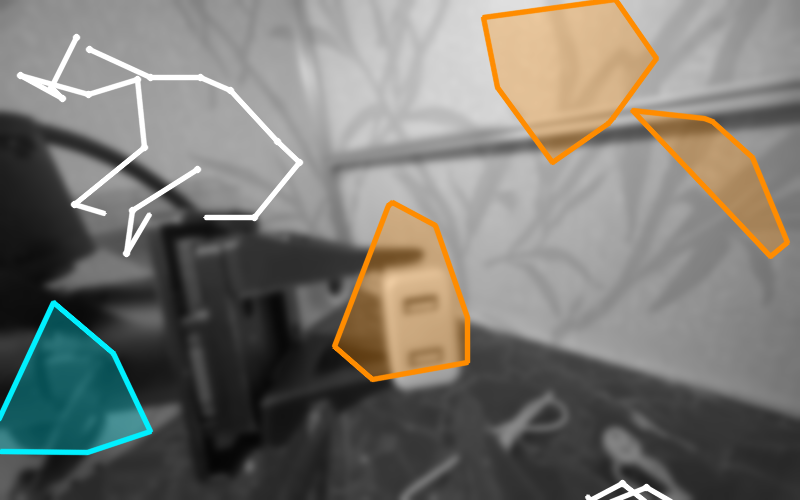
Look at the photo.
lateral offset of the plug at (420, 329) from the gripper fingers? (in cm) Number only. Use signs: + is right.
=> +1.2
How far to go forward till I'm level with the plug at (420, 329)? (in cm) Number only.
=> 1.6
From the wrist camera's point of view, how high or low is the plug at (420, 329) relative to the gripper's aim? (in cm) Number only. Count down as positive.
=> -2.0
